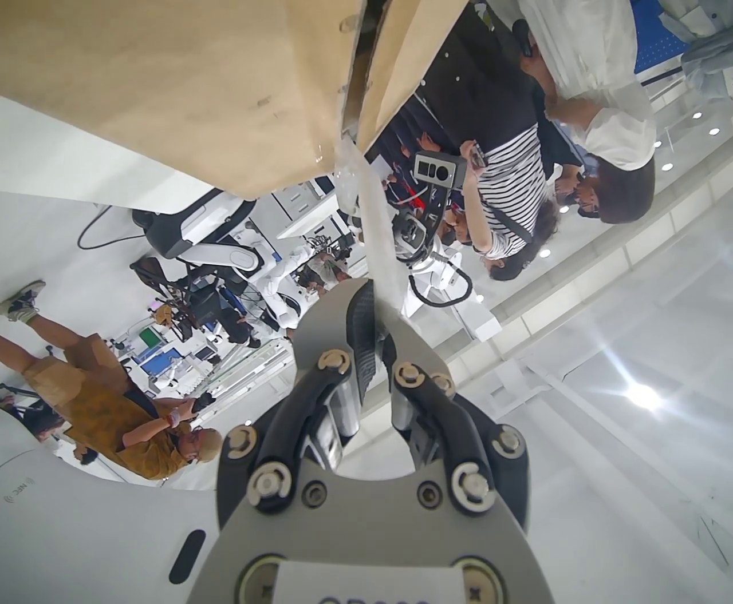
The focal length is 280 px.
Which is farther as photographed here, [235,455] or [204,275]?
[204,275]

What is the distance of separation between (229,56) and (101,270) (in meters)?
2.79

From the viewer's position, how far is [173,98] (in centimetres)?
10.2

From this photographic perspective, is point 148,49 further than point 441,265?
No

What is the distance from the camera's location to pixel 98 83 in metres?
0.08

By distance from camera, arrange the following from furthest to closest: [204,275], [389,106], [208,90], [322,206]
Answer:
[204,275], [322,206], [389,106], [208,90]

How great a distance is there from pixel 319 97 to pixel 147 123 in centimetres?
9.3

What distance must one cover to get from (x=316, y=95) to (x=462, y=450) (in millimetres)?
190

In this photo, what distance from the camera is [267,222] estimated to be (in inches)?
118.71

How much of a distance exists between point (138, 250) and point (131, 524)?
2501 mm

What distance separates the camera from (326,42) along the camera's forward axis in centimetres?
11.1

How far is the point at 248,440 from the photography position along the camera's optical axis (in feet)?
0.24

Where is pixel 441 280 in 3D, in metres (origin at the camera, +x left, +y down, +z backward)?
(-0.116, -0.037, -0.465)

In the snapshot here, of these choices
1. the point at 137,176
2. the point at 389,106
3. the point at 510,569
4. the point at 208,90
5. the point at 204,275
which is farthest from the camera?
the point at 204,275

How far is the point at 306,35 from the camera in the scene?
0.10 m

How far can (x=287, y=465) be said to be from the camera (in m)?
0.06

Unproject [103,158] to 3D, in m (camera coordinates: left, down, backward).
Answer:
(0.339, -0.181, -0.319)

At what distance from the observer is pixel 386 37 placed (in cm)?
12.4

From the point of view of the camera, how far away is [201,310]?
278.3cm

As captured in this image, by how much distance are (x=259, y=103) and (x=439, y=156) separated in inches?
11.15

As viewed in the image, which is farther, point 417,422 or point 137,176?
point 137,176

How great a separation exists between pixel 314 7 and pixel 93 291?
3136mm

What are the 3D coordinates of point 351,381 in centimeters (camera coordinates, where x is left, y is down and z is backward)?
(0.7, 2.7, -9.2)
